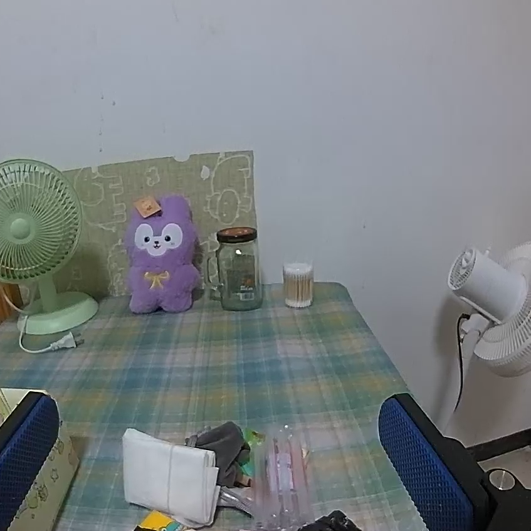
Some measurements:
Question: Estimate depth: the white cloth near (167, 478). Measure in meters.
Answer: Roughly 0.29 meters from the viewpoint.

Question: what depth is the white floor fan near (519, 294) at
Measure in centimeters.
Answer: The camera is 58 centimeters from the white floor fan near (519, 294).

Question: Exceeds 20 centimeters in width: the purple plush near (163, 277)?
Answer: no

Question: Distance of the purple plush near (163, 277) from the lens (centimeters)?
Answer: About 70 centimeters.

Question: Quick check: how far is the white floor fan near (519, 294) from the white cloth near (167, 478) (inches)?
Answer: ~28 inches

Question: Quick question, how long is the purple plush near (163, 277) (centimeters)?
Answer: Roughly 18 centimeters.

